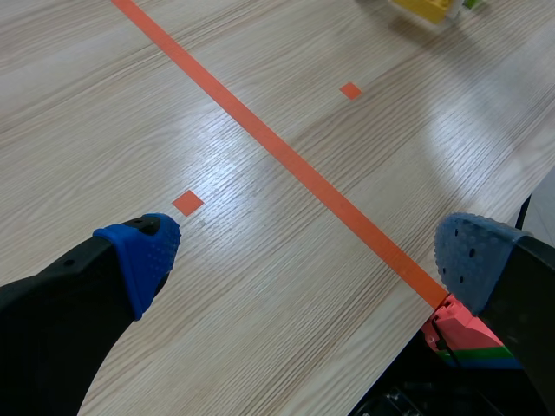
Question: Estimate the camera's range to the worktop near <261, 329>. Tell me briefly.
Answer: 10.2 in or so.

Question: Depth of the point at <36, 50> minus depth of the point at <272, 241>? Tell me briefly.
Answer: 2.6 in farther.

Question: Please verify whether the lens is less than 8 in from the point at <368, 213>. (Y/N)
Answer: N

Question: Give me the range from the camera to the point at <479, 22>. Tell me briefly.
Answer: I'd say 17.2 in.

